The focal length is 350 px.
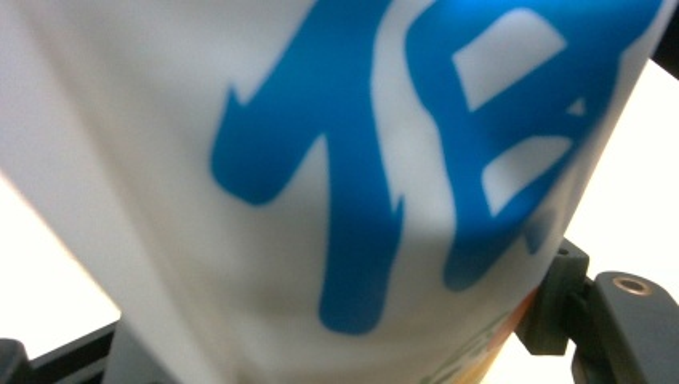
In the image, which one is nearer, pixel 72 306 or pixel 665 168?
pixel 72 306

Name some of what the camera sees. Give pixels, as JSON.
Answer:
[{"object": "carton", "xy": [337, 160]}]

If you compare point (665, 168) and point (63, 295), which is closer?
point (63, 295)

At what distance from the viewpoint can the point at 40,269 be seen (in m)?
0.163

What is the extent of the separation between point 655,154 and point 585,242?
4.07 inches

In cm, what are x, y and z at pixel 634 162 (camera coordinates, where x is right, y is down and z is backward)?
(17.7, -1.8, -20.6)

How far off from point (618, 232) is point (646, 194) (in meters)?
0.041

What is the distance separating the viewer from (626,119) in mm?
245

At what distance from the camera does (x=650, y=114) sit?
24.9cm

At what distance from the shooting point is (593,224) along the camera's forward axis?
0.169 m

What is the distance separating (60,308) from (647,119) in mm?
364

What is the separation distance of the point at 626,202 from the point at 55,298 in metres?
0.279

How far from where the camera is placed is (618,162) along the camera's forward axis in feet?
0.679

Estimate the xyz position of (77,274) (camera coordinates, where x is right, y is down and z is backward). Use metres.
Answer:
(-0.121, 0.038, -0.160)

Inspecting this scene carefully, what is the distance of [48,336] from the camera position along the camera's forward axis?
0.136 meters

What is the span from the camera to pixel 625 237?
0.533 feet

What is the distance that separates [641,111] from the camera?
0.827ft
